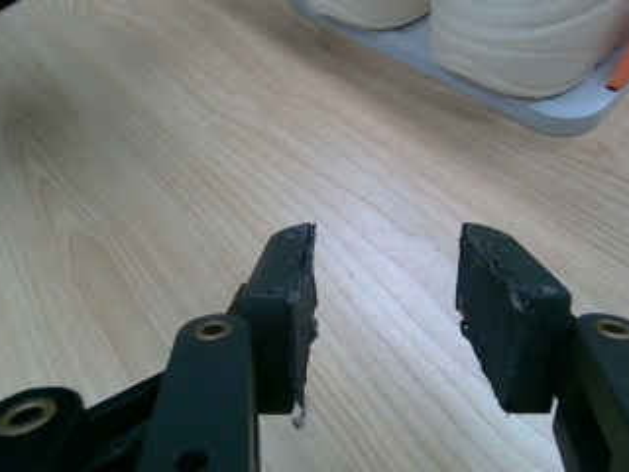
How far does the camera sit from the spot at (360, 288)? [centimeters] approx. 19.2 centimeters
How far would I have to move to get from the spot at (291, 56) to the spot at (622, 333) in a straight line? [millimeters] approx. 273 millimeters
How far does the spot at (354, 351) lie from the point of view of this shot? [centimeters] approx. 17.9 centimeters
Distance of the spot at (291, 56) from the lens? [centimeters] approx. 29.1 centimeters
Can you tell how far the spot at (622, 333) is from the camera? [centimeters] approx. 6.4 centimeters
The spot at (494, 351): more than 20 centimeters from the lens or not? no
